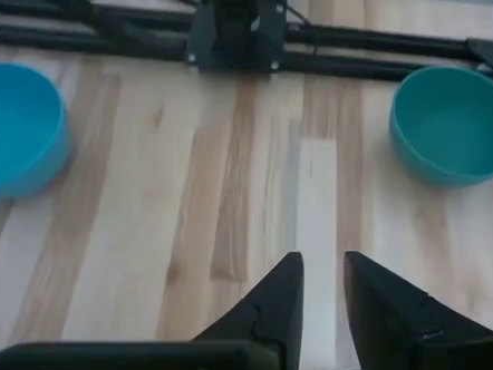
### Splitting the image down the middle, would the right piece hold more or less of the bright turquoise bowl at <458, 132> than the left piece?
More

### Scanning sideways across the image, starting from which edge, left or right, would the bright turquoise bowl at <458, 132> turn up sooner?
Right

